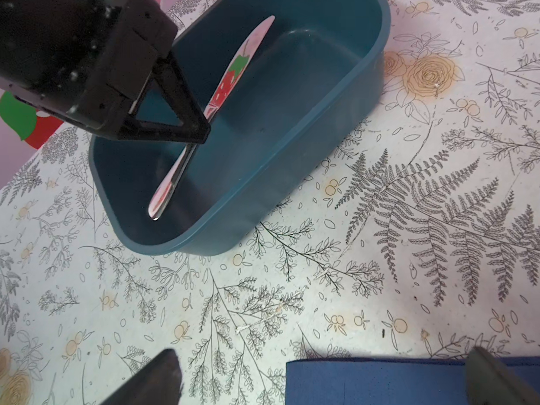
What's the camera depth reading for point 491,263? Roughly 16.3 cm.
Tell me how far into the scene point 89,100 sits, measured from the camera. Roughly 14.4 cm.
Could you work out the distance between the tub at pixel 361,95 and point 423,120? Roughly 5.9 cm.
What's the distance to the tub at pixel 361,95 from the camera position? Roughly 20.2 cm.
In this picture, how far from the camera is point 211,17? Roughly 27.3 cm.
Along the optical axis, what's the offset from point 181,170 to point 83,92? Roughly -10.3 cm.
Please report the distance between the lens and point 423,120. Roughly 21.5 cm.
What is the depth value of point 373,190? Roughly 21.5 cm.
